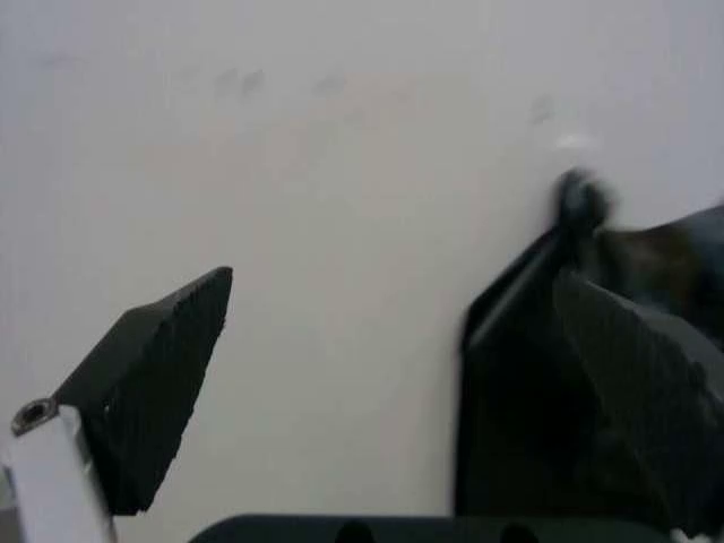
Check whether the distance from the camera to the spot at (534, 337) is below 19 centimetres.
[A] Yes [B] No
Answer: B
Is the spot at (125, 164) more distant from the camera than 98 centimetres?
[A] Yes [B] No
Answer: B
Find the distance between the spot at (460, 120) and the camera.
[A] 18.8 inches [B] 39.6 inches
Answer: A
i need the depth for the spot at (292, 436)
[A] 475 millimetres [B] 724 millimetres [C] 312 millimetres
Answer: A
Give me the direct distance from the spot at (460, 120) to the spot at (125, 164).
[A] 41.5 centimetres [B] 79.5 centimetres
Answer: A
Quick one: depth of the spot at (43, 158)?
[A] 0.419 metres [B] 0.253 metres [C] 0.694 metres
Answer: A
